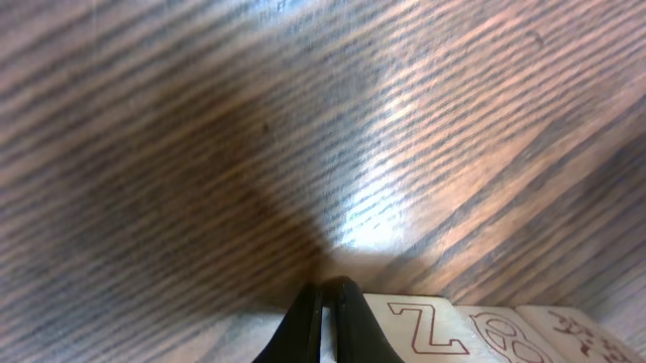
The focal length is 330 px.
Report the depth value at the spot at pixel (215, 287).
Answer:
Along the camera's viewing axis, the spot at pixel (215, 287) is 0.089 metres out.
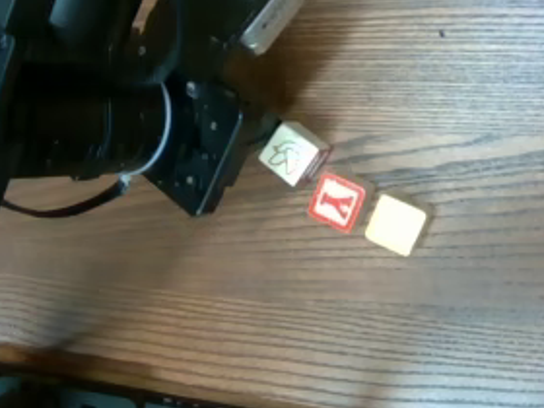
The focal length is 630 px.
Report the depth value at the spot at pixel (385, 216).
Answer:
Along the camera's viewing axis, the spot at pixel (385, 216) is 0.385 metres out.
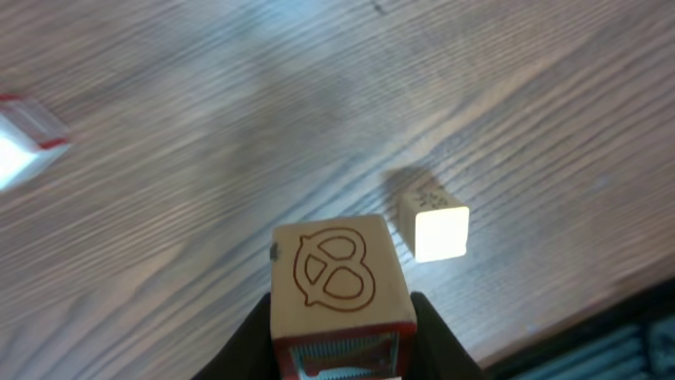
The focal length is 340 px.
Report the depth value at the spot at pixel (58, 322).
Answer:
Along the camera's viewing axis, the spot at pixel (58, 322) is 0.204 metres out.
